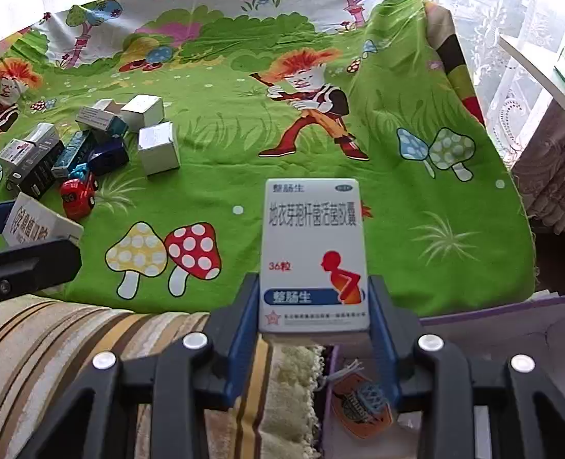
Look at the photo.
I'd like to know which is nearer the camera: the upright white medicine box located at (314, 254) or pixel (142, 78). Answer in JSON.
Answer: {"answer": "upright white medicine box located at (314, 254)"}
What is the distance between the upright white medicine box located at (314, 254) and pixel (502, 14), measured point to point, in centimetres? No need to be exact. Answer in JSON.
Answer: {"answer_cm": 74}
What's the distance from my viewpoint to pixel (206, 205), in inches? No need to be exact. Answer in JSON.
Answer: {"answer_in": 12}
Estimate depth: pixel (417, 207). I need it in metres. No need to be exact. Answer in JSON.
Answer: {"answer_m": 0.28}
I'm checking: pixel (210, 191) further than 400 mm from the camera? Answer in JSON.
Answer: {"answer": false}
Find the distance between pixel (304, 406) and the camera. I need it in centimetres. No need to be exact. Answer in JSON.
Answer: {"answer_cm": 15}
